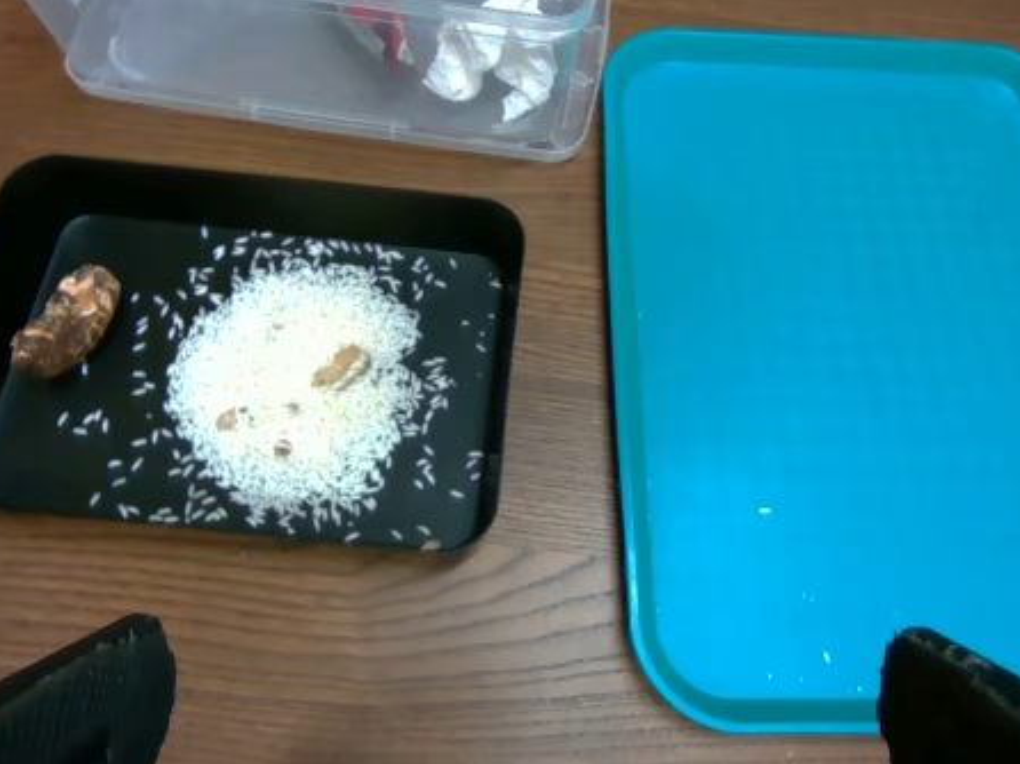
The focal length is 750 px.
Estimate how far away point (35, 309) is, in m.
0.388
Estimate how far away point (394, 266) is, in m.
0.412
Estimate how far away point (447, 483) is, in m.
0.369
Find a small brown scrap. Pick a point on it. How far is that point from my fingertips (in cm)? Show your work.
Where the fingertips would meet: at (522, 656), depth ≈ 9.5 cm
Small brown scrap: at (53, 344), depth ≈ 35.6 cm
Ahead = object depth − fingertip depth = 35.6 − 9.5 = 26.1 cm
Right of the fingertips ≈ -22.9 cm
Down from the fingertips ≈ -5.8 cm
Distance = √(ahead² + right² + down²) = √(26.1² + (-22.9)² + (-5.8)²) = 35.2 cm
